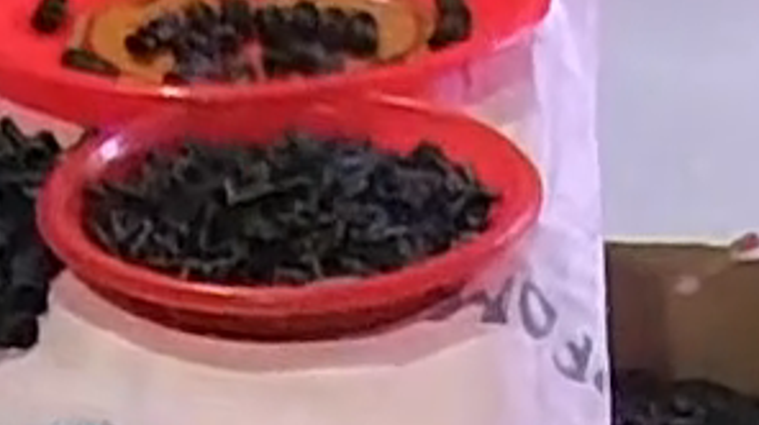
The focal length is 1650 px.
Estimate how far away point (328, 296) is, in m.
0.549
